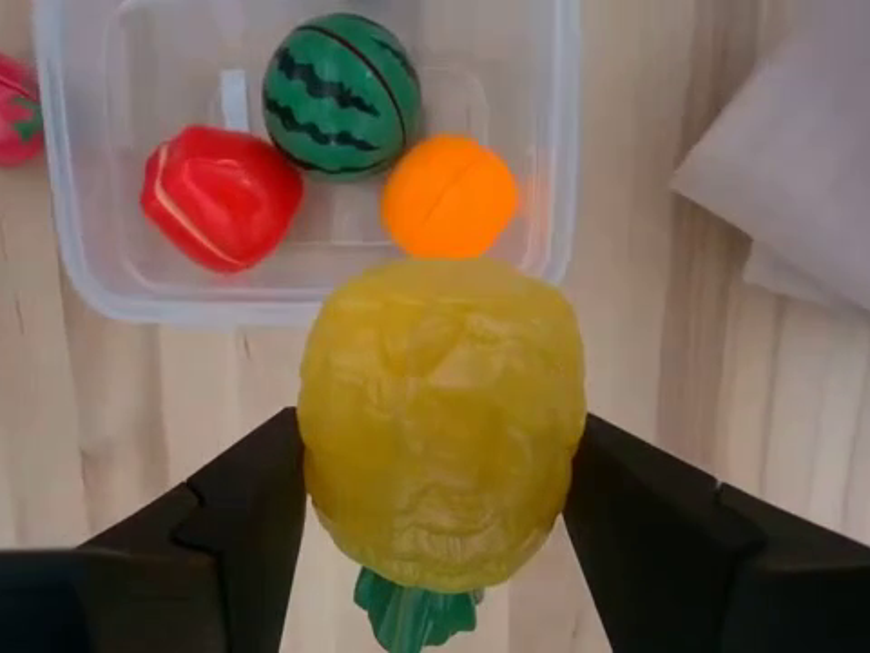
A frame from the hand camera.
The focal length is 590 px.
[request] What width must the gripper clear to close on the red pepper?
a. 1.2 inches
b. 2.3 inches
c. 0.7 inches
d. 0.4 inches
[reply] b
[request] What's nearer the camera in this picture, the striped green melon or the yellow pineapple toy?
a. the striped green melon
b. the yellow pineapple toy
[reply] b
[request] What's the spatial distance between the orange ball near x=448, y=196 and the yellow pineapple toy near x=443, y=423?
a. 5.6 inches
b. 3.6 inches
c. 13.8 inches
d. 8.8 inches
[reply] a
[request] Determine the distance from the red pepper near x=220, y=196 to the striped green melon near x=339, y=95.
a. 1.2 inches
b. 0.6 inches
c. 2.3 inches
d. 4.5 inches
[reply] c
